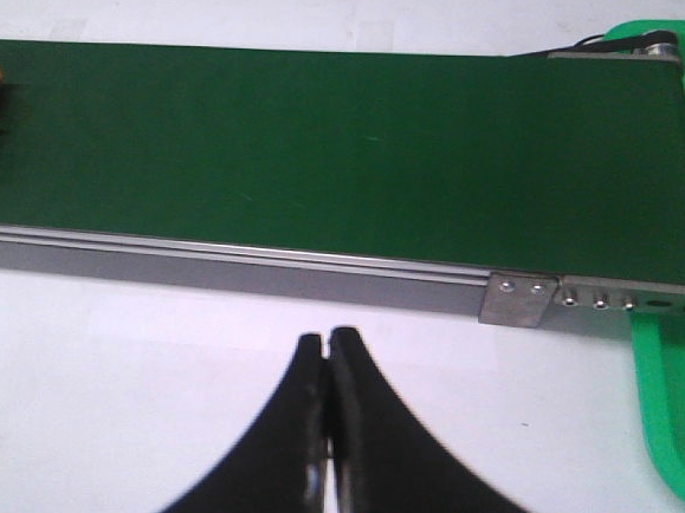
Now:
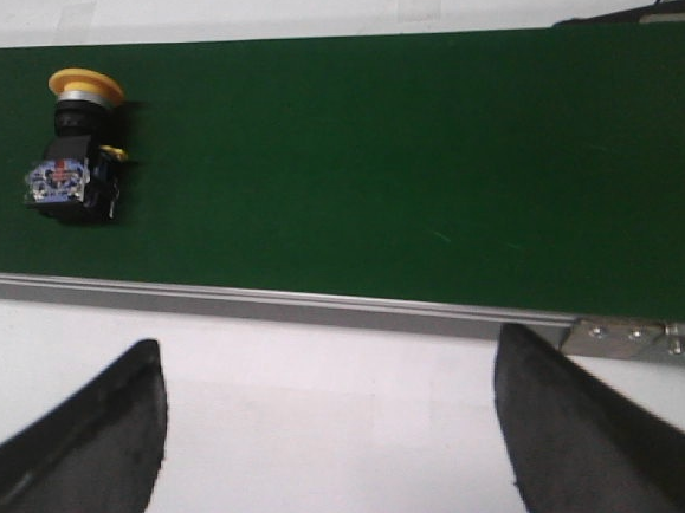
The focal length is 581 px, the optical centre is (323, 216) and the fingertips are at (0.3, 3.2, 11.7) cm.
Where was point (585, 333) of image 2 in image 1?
[497, 290]
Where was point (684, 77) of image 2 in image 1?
[581, 98]
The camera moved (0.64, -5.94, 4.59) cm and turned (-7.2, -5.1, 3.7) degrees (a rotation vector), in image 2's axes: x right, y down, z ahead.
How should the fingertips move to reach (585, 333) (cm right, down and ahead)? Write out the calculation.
In image 1: (497, 290)
Lens distortion: small
Corrected for the turn = (497, 290) rotated by (7.2, 5.1, -3.7) degrees = (556, 204)
Disparity in y = 204 - 333 = -129 px
Pixels from centre = 204 - 216 = -12 px
Depth = (focal length * move down - pixels from centre * move ahead) / disparity = (581 * (-5.94) - (-12) * 4.59) / (-129) = (-3451.14 - (-55.08)) / (-129) = -3396.06 / (-129) = 26.3 cm
Right of the camera: about 11.7 cm
Down from the camera: about 5.2 cm
Offset = (right, down, depth) - fingertips = (11.7, 5.2, 26.3) - (0.3, 3.2, 11.7) = (11.4, 2.0, 14.6) cm
Between the fingers? no
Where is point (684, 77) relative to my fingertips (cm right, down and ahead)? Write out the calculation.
In image 1: (581, 98)
Lens distortion: small
Corrected for the turn = (581, 98) rotated by (7.2, 5.1, -3.7) degrees = (645, -8)
Disparity in y = -8 - 77 = -85 px
Pixels from centre = -8 - 216 = -224 px
Depth = (focal length * move down - pixels from centre * move ahead) / disparity = (581 * (-5.94) - (-224) * 4.59) / (-85) = (-3451.14 - (-1028.16)) / (-85) = -2422.98 / (-85) = 28.5 cm
Right of the camera: about 17.5 cm
Down from the camera: about -6.8 cm
Offset = (right, down, depth) - fingertips = (17.5, -6.8, 28.5) - (0.3, 3.2, 11.7) = (17.2, -10.0, 16.8) cm
Between the fingers? no
